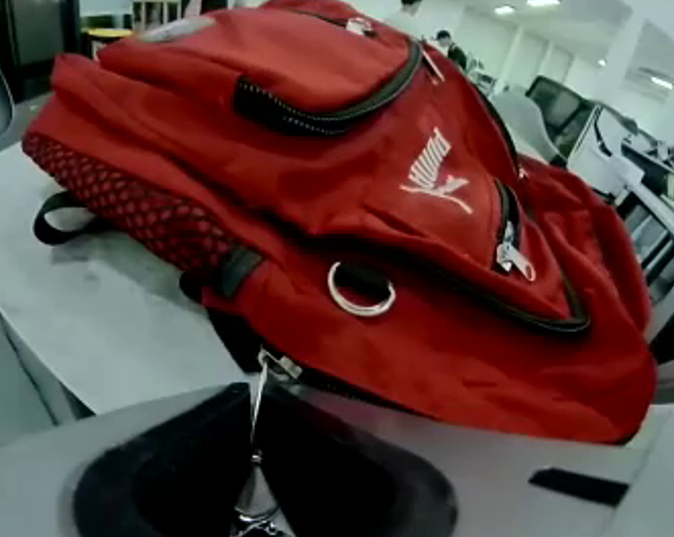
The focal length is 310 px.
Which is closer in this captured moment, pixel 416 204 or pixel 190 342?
pixel 190 342

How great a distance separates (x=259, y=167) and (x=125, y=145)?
6.1 cm

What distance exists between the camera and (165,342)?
113 mm

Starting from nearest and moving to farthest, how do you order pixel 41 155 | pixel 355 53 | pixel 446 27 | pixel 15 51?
pixel 41 155, pixel 355 53, pixel 15 51, pixel 446 27

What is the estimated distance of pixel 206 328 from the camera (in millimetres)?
124

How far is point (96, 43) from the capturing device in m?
1.911

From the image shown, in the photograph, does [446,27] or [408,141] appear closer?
[408,141]

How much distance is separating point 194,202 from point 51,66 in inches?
135.86

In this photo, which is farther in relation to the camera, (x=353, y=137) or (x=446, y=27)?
(x=446, y=27)

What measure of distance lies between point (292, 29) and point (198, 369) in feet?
0.602

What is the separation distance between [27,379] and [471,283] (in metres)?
1.102

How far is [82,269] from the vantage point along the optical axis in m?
0.117

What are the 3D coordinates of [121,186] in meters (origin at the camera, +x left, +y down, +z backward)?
(0.086, -0.033, -0.101)

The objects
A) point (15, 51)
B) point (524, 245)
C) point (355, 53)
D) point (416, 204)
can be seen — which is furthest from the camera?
point (15, 51)

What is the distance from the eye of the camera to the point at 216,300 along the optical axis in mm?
120

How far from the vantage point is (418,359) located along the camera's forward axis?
0.442 feet

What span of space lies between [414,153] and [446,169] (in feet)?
0.122

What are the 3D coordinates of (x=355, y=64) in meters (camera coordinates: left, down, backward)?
(-0.014, -0.106, -0.144)

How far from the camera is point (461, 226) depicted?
0.609 ft

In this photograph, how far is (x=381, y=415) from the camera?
85mm

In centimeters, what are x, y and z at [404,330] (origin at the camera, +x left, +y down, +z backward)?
(-3.0, 2.7, -14.0)

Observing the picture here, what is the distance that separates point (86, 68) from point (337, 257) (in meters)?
0.160

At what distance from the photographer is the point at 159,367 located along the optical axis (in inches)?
4.17
